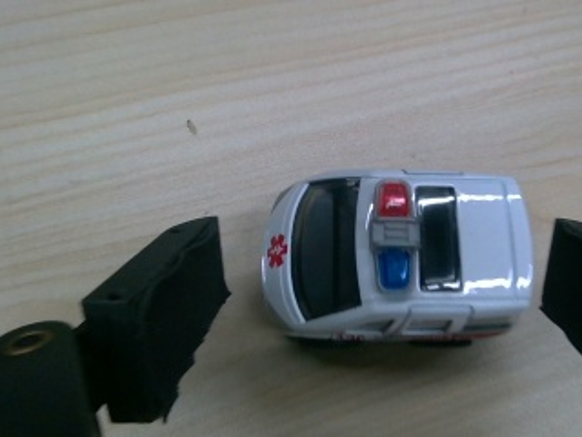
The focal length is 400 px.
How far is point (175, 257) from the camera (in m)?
0.074
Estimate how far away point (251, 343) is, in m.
0.108
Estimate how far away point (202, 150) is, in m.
0.122
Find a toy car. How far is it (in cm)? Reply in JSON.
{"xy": [395, 259], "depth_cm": 7.4}
